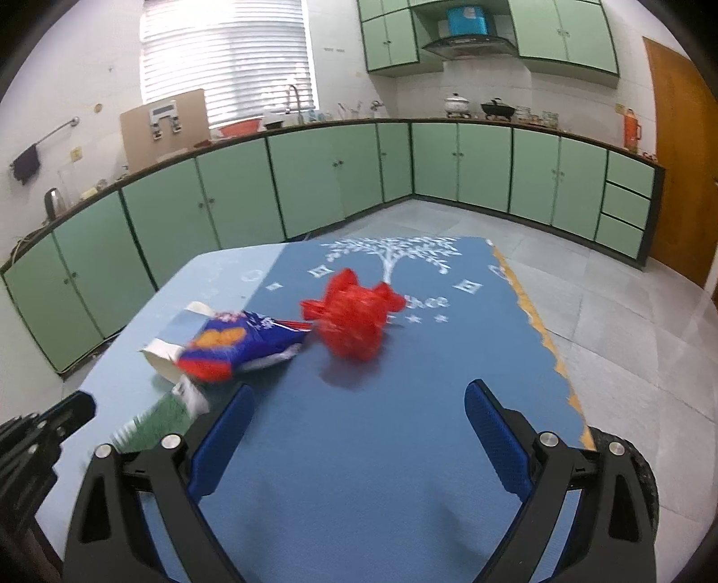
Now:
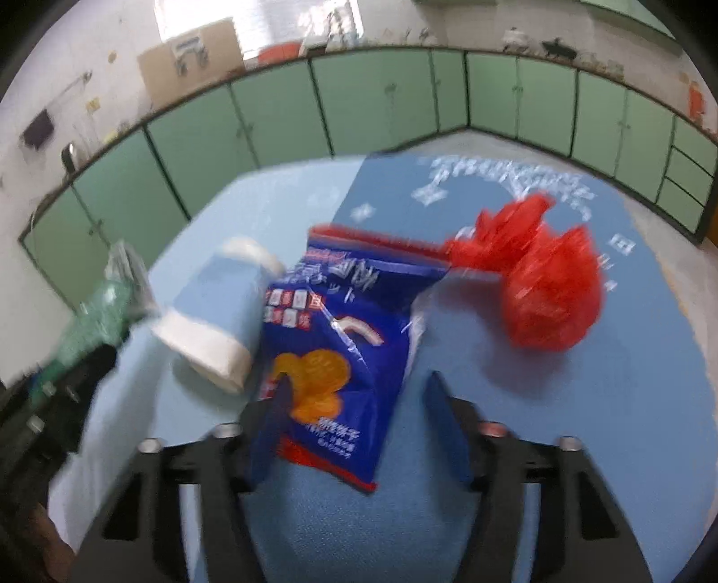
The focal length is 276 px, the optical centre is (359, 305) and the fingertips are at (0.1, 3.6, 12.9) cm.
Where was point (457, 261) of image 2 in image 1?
[310, 312]
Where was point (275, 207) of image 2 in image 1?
[220, 281]
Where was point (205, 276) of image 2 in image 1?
[177, 321]
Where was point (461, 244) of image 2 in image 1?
[310, 304]
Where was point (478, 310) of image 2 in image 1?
[324, 340]
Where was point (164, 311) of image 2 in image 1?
[148, 342]
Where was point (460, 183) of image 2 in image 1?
[348, 259]
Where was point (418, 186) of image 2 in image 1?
[315, 265]
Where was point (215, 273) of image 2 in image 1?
[182, 320]
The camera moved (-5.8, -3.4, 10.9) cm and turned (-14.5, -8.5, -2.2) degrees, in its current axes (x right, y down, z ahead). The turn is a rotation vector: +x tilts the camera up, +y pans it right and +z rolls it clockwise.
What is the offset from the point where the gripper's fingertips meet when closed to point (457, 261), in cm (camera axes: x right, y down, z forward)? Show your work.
In image 1: (310, 312)
Lens distortion: small
Corrected for the turn = (310, 312) rotated by (14.5, 8.5, 2.2) degrees = (352, 240)
Disparity in x = 352 - 457 = -105 px
Pixels from centre = 352 - 359 = -7 px
Depth = (focal length × move right - pixels from centre × move ahead) / disparity = (276 × (-5.8) - (-7) × 10.9) / (-105) = (-1600.8 - (-76.3)) / (-105) = -1524.5 / (-105) = 14.5 cm
Right of the camera ≈ 5.5 cm
Down from the camera ≈ -2.5 cm
From the fingertips = (right, down, depth) - fingertips = (5.5, -2.5, 14.5) - (0.1, 3.6, 12.9) = (5.4, -6.1, 1.6) cm
Between the fingers? no
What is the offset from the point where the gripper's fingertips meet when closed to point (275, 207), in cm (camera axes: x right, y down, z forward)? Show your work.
In image 1: (220, 281)
Lens distortion: too large to triangulate
Depth by eye ≈ 26.9 cm
Right of the camera ≈ -8.9 cm
Down from the camera ≈ -10.4 cm
From the fingertips = (right, down, depth) - fingertips = (-8.9, -10.4, 26.9) - (0.1, 3.6, 12.9) = (-9.0, -14.0, 14.0) cm
Between the fingers? no
